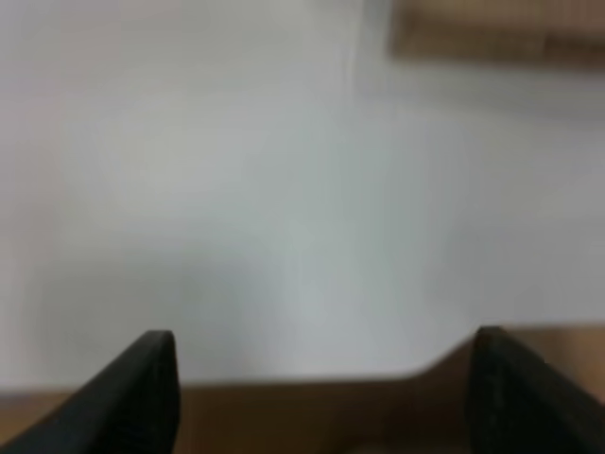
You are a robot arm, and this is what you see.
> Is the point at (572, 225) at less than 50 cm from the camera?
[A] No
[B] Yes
B
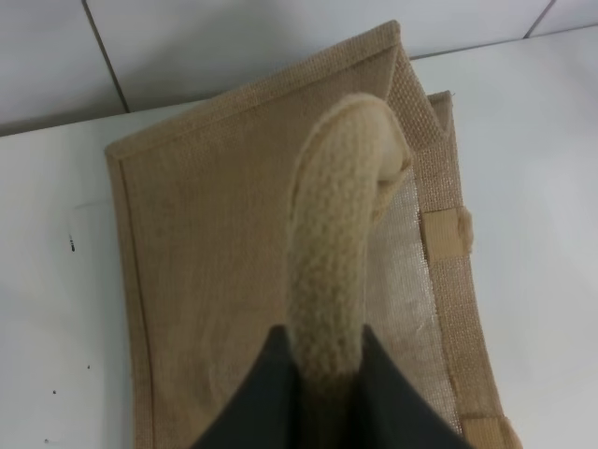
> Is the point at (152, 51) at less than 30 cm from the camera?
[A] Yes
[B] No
B
